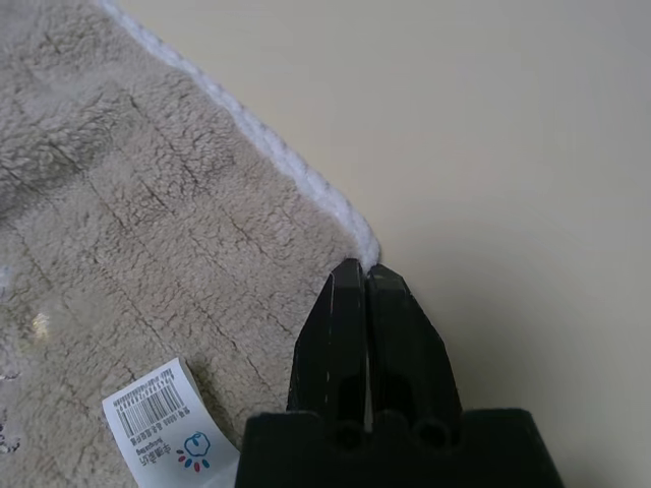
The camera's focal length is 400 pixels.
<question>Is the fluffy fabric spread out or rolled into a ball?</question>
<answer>The fluffy fabric is spread out over the surface.</answer>
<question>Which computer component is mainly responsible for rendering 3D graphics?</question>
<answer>The GPU (graphics processing unit)</answer>
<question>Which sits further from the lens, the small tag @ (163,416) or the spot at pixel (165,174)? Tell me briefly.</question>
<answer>The spot at pixel (165,174) is the more distant one.</answer>
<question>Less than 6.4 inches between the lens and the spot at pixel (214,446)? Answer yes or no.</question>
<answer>Yes.</answer>
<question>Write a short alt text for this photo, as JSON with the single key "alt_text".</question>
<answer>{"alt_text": "Black gripper fingers at the corner of a fluffy grey-beige cloth with white edging and a white barcode label, on a pale surface."}</answer>
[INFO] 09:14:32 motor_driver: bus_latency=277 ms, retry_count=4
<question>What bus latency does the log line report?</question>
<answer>The log line reports a bus latency of 277 ms.</answer>
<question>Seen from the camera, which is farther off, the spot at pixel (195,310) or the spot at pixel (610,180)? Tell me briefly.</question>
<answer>I'd go with the spot at pixel (610,180).</answer>
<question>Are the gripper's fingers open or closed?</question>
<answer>Closed, or very nearly</answer>
